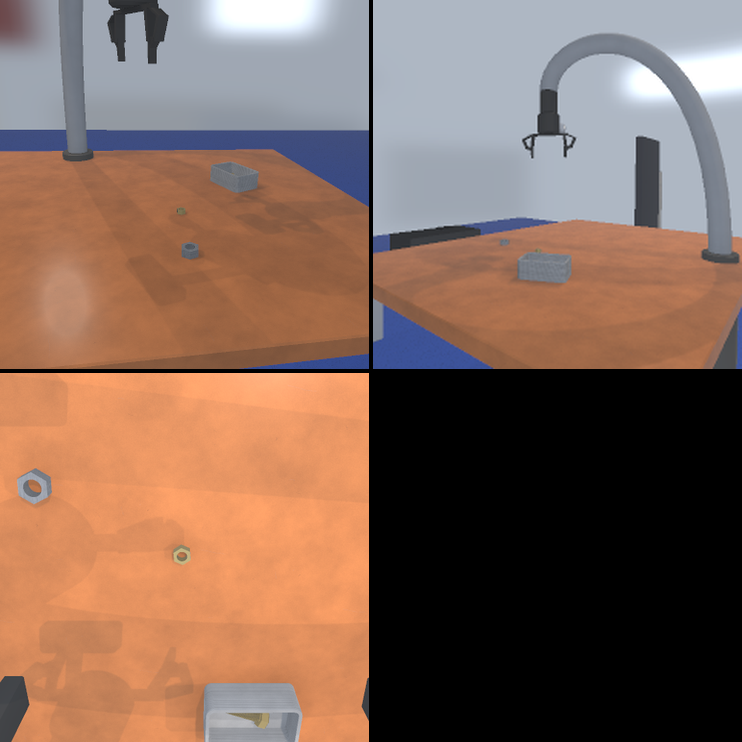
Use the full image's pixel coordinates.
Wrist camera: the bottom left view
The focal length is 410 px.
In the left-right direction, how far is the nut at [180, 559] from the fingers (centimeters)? left: 1.3 cm
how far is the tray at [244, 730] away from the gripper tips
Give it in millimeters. 430 mm
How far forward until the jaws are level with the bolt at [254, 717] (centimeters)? 27.2 cm
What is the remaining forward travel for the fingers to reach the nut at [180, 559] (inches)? 10.8 in
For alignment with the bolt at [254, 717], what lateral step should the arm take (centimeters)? right: 7.3 cm
